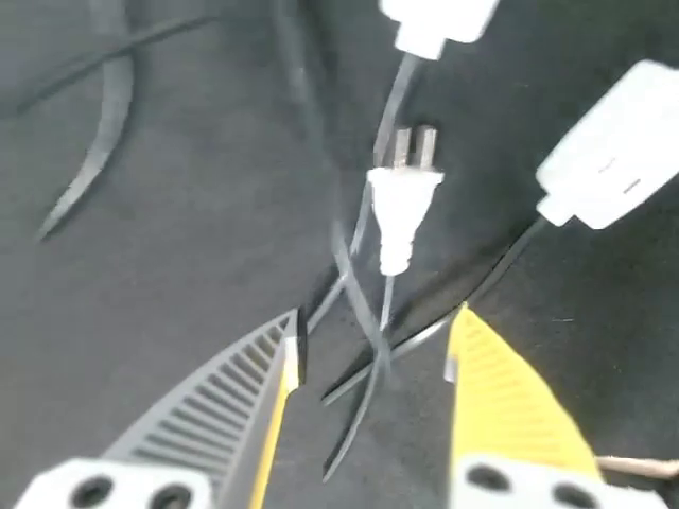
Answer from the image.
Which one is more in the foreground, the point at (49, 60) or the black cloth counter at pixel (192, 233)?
The point at (49, 60)
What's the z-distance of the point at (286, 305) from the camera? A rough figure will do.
20 centimeters
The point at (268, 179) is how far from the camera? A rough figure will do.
17 centimeters
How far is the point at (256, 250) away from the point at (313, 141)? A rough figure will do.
5 centimeters
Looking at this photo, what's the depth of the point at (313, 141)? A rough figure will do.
17 centimeters
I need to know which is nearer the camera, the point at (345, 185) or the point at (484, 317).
The point at (345, 185)
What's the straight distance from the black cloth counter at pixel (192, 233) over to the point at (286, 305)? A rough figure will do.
5 centimeters
